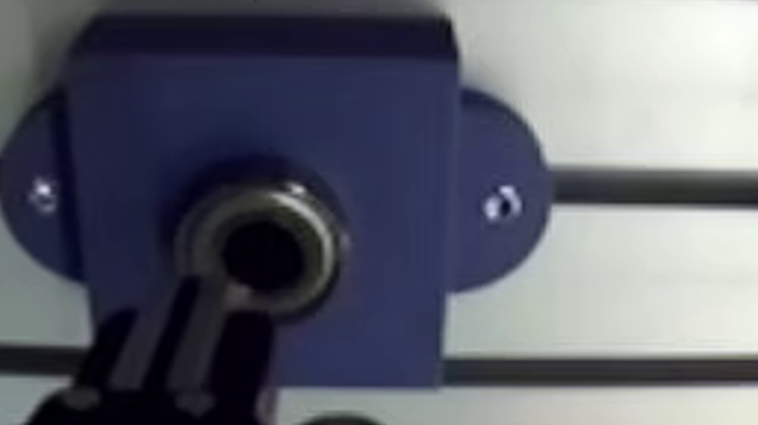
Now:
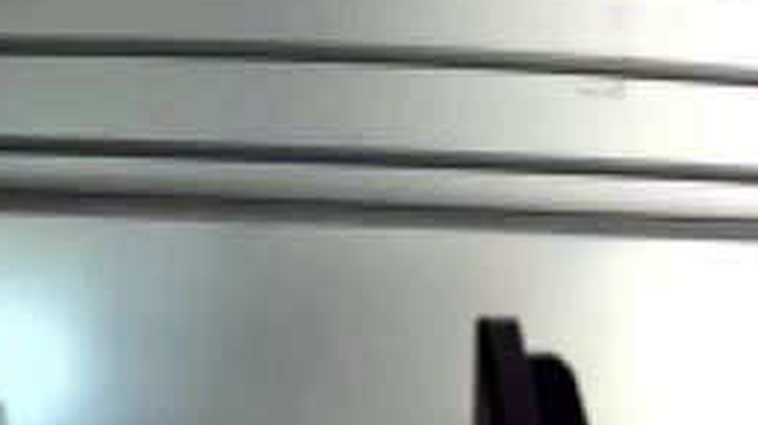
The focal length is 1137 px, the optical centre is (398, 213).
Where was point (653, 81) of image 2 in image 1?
out of view
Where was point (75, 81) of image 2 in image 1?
out of view
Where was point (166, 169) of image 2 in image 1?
out of view
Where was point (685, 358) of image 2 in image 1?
out of view
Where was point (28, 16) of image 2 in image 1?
out of view
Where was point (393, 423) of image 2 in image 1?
out of view
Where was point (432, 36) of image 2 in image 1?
out of view
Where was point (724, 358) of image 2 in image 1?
out of view
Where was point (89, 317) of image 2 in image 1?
out of view
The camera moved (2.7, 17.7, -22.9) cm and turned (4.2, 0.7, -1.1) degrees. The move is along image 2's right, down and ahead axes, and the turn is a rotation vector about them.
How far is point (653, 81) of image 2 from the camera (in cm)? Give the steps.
Same point in image 1: out of view, so can't triangulate
Estimated depth ≈ 52.3 cm
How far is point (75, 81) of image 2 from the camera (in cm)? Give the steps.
Same point in image 1: out of view, so can't triangulate
Estimated depth ≈ 51.7 cm
